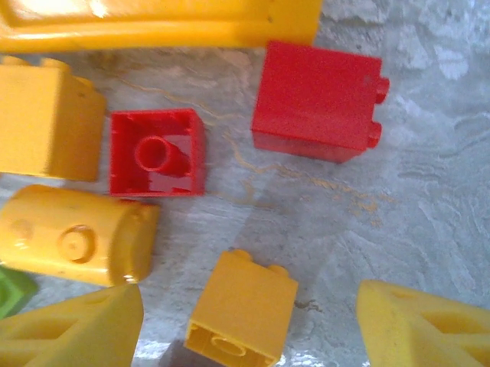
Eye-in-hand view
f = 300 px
Distance the end effector must still advance to draw even with the orange-yellow brick at column 51, row 108 (cm)? No need to be exact.
=> about 4 centimetres
left or right to line up w/ the orange-yellow brick at column 51, row 108?
=> left
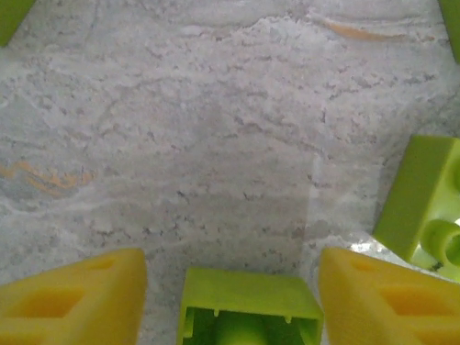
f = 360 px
left or right to line up w/ the lime green brick at column 447, row 219?
=> right
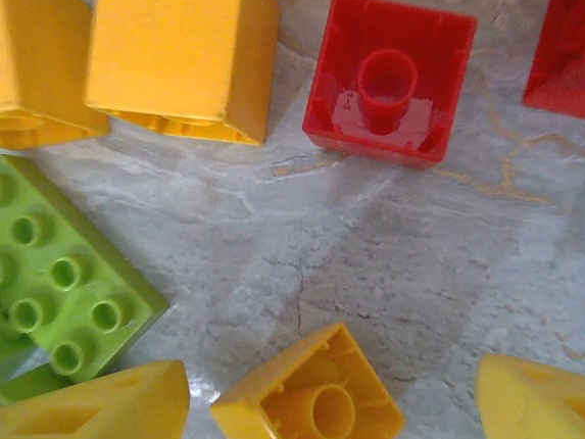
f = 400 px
left or right to line up w/ the lime green brick at column 74, row 294?
=> left
